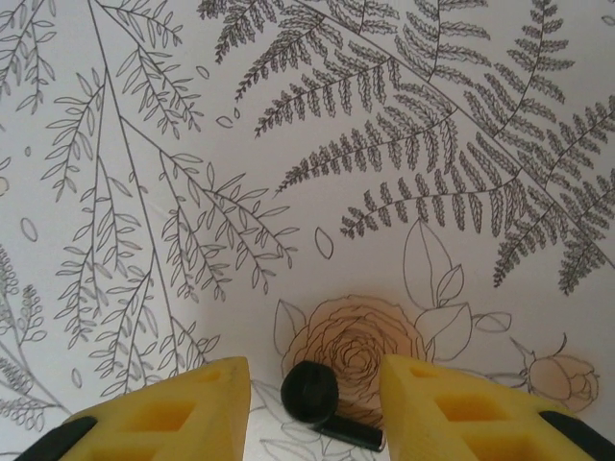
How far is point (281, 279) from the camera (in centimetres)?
11.0

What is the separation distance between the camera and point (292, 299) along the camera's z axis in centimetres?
10.9

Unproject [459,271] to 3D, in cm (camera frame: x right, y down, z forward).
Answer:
(4.3, 1.2, 10.7)

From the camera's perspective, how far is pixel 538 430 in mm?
58

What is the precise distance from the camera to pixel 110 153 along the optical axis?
0.372 feet

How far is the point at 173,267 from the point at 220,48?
0.067 meters

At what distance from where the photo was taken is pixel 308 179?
0.110 m

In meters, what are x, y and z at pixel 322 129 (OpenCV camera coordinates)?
(0.004, -0.030, 0.110)

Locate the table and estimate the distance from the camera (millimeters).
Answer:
[144, 96], 113 millimeters

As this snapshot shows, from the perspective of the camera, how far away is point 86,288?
0.369ft

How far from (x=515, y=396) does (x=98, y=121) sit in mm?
129

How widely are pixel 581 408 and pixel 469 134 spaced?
8.3cm

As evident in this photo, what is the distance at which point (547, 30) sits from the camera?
10.8 cm

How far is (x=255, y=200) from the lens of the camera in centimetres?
11.1

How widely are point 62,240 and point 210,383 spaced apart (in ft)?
0.237
